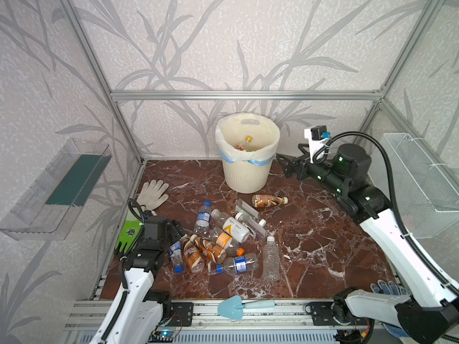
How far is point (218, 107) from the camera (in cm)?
104.3
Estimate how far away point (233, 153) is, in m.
0.86
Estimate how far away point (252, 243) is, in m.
0.92
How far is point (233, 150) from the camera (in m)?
0.85
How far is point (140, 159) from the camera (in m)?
1.26
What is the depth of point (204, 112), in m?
1.06
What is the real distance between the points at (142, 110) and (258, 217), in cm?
74.9
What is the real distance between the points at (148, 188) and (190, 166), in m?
0.25
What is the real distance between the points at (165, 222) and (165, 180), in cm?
54.8
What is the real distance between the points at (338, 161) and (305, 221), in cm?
56.0
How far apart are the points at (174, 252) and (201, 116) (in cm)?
64.2
